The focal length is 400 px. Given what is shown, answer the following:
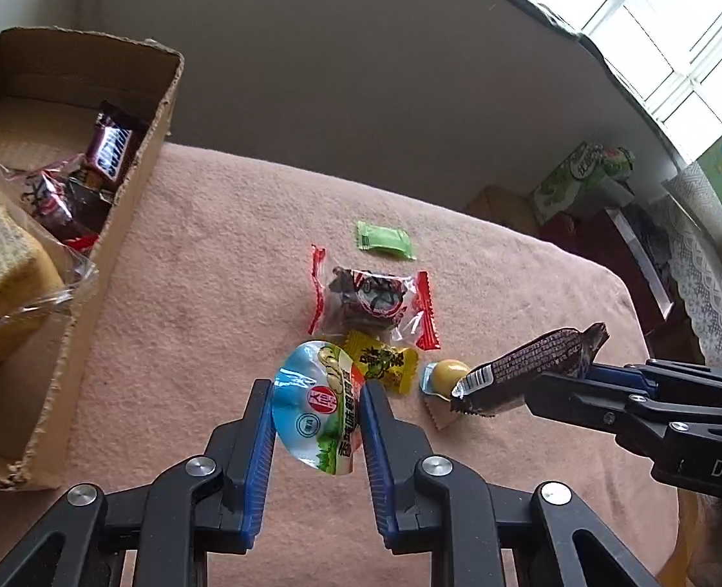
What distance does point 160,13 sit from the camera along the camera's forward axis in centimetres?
45.7

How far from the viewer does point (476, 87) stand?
0.69 metres

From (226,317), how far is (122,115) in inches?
5.97

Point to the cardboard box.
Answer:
(120, 222)

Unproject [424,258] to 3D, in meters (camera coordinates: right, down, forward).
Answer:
(0.050, -0.027, 0.305)

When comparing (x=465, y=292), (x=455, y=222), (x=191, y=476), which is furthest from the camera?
(x=455, y=222)

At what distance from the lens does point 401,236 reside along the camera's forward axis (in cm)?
29.8

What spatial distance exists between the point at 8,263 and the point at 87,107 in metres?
0.20

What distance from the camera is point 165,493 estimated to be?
6.6 centimetres

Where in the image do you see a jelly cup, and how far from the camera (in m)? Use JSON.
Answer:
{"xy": [320, 412], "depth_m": 0.110}

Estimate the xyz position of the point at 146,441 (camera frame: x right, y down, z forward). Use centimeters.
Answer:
(-9.8, 7.0, 15.6)

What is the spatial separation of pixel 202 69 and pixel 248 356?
603mm

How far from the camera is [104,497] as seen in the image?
62 mm

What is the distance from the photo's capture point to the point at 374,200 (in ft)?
1.01

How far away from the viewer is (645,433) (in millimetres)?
111

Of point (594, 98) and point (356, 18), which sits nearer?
point (356, 18)

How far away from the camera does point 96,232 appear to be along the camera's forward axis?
169 millimetres

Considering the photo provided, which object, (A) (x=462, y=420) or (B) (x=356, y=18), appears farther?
(B) (x=356, y=18)

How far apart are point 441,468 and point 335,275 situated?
0.605ft
